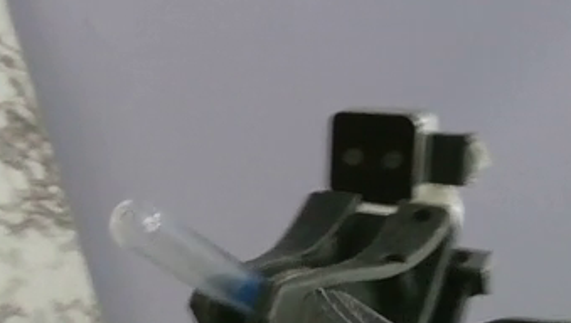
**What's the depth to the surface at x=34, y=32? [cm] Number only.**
84.4

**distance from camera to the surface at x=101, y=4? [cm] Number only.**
82.9

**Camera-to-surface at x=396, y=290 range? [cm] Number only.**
26.5

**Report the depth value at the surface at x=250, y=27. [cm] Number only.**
80.0

